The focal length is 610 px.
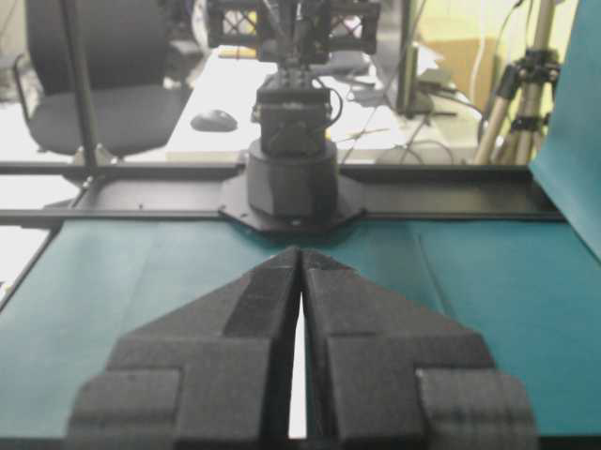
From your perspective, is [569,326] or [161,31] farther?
[161,31]

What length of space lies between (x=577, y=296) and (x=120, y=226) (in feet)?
1.534

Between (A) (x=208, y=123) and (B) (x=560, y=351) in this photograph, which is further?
(A) (x=208, y=123)

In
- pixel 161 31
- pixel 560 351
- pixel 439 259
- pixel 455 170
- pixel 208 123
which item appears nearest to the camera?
pixel 560 351

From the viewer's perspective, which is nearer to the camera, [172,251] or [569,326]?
[569,326]

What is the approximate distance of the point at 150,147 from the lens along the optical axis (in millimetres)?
1533

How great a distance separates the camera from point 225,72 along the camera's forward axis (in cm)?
137.0

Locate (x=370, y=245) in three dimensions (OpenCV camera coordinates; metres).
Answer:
(0.075, 0.012, 0.624)

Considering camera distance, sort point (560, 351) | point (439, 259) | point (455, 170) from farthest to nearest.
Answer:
point (455, 170) > point (439, 259) > point (560, 351)

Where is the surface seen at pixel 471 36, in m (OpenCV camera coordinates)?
(0.704, -0.796, 2.453)

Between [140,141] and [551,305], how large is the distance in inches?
48.18

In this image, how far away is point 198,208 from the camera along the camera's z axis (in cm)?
70.6

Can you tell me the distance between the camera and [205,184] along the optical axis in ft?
2.557

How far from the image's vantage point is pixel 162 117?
170.9 cm

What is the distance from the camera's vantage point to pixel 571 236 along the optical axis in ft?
2.145

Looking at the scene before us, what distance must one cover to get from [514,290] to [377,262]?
129 millimetres

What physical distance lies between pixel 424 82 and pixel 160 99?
81.1 cm

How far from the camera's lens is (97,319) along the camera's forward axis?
529 mm

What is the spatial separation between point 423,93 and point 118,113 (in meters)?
0.852

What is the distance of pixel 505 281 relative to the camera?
57.4 centimetres

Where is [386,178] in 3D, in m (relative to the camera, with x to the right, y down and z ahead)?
(0.115, -0.071, 0.783)

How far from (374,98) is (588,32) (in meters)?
0.756

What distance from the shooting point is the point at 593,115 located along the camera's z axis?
0.586 m
